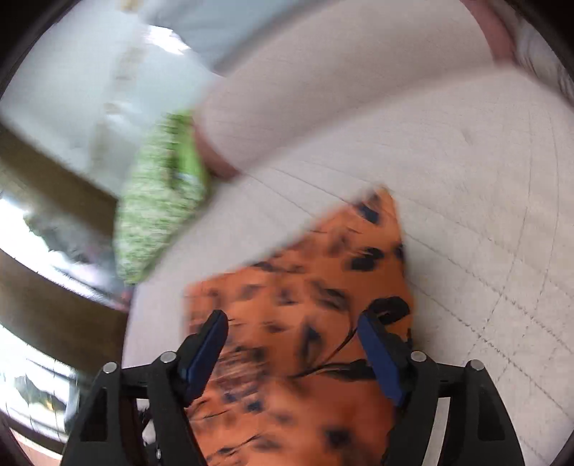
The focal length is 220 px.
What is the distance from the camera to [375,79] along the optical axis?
0.267m

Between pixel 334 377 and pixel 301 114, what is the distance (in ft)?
1.330

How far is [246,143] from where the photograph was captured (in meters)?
0.426

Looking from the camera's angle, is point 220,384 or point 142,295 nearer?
point 220,384

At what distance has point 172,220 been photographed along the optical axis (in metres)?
0.478

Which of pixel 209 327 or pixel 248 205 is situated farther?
pixel 248 205

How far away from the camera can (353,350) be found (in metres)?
0.122

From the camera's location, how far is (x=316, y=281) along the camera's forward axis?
164 mm

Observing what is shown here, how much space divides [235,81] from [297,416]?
527 millimetres

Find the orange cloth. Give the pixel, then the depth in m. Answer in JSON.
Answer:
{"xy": [305, 323], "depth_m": 0.152}

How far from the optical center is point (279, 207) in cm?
31.6

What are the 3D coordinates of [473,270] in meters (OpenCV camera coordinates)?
(0.141, 0.015, 0.128)

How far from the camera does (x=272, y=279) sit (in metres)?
0.194

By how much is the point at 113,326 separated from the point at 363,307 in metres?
1.264

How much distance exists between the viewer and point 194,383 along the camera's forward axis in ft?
0.218

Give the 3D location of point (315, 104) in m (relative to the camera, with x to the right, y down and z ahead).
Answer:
(0.044, -0.263, 0.333)

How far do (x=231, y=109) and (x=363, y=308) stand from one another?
1.457 ft
